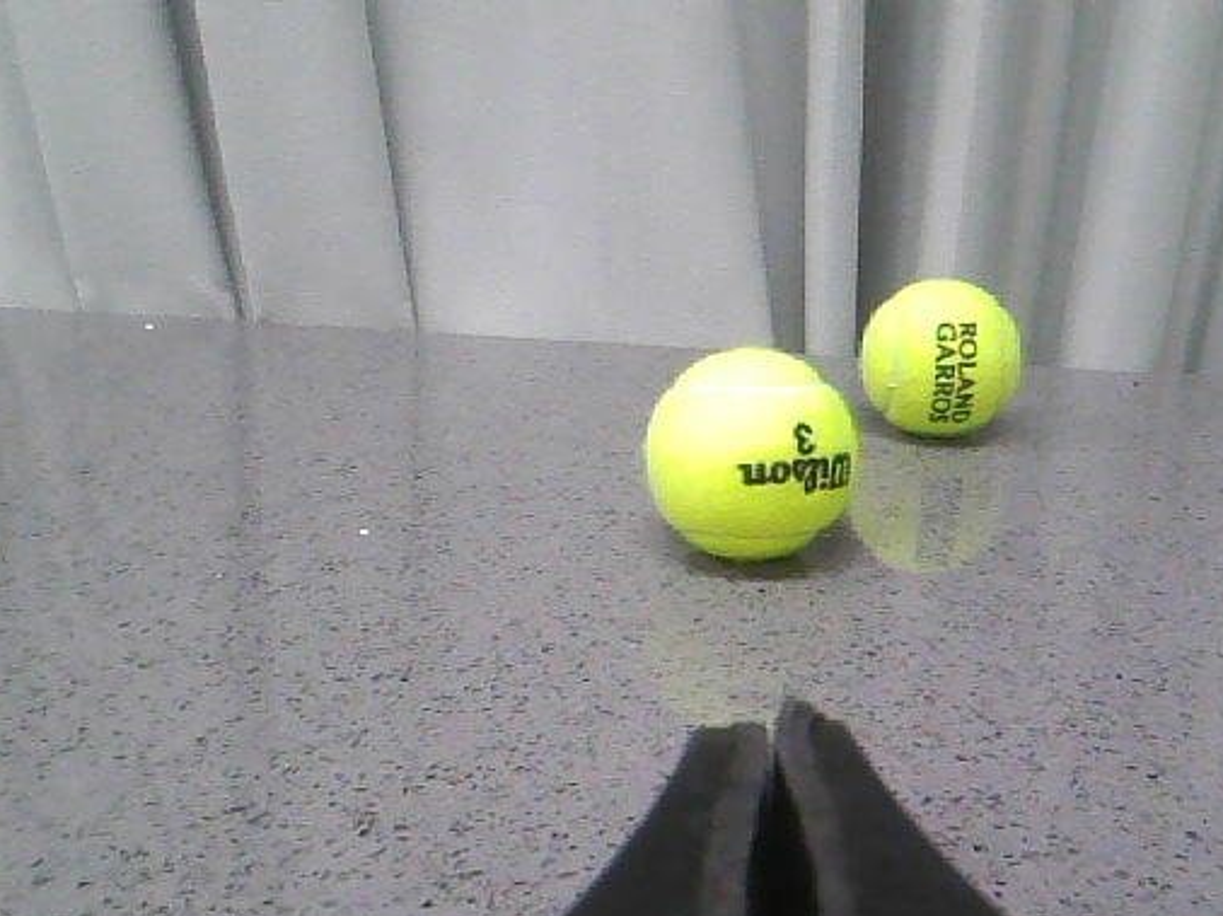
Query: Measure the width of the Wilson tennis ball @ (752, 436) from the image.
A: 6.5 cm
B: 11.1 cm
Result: A
